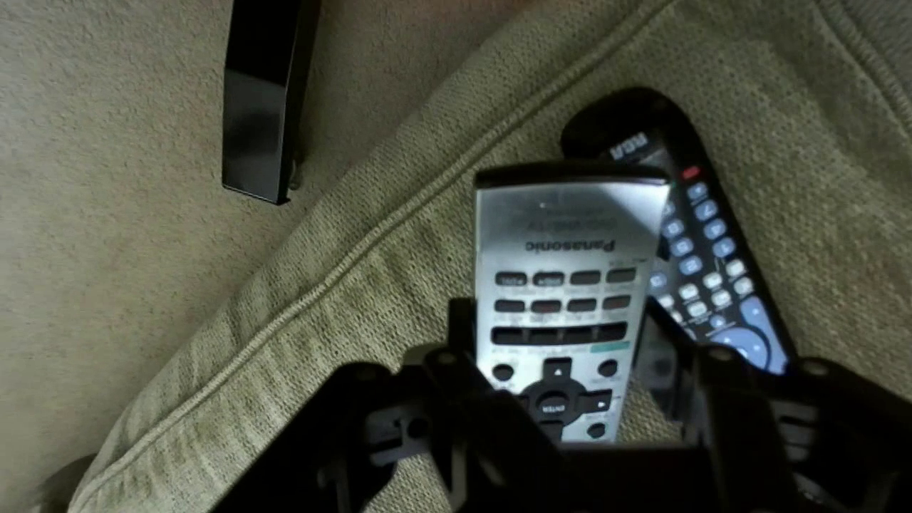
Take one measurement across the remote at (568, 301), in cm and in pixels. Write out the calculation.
Real size ≈ 4.8 cm
Edges: (475, 301), (644, 302)
Size in the image = √((644 - 475)² + (302 - 301)²) = 169 px
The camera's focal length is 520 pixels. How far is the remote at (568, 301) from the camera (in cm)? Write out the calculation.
Distance = focal length × real size / size in the image = 520 × 4.8 / 169 = 14.8 cm
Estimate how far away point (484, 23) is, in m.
0.648
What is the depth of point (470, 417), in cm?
9.5
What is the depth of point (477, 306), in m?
0.150
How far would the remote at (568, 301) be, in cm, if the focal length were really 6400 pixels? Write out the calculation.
Distance = focal length × real size / size in the image = 6400 × 4.8 / 169 = 181.8 cm
